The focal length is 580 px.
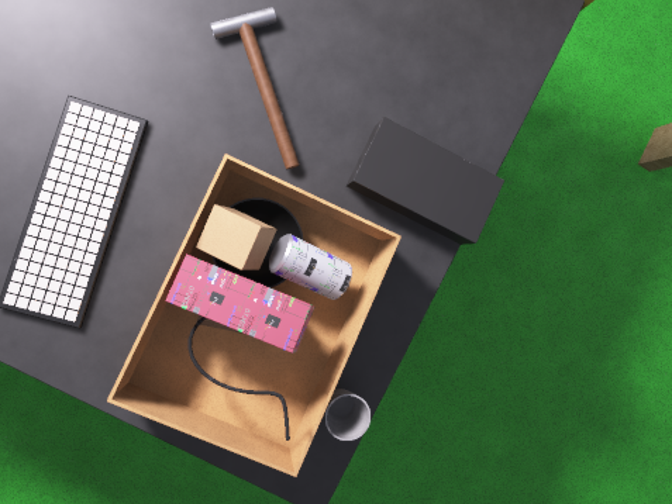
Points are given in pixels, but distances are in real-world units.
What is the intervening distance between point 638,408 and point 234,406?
4.926 ft

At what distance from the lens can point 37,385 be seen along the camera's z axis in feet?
5.41

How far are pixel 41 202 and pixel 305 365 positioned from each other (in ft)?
1.66

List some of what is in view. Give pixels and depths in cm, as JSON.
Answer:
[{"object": "box", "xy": [235, 238], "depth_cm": 87.5}, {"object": "cup", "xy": [347, 416], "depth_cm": 101.5}, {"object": "hammer", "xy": [261, 72], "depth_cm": 98.5}]

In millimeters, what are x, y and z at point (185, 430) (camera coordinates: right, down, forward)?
(-221, 261, 868)

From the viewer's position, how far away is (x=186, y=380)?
983 millimetres

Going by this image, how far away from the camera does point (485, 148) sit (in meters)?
1.07

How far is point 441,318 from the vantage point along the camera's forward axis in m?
1.82

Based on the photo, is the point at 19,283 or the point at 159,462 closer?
the point at 19,283

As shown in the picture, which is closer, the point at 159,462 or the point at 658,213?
the point at 159,462

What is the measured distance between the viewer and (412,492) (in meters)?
1.80

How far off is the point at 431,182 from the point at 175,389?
550mm

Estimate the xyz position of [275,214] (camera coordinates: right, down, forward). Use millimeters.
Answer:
(-102, -64, 988)

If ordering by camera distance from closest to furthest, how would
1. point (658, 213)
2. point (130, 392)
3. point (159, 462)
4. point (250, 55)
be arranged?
point (130, 392)
point (250, 55)
point (159, 462)
point (658, 213)

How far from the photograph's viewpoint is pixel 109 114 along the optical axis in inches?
37.70

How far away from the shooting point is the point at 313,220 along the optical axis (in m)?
1.02

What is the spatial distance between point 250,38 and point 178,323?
49.5 cm

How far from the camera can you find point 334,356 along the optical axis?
978 millimetres
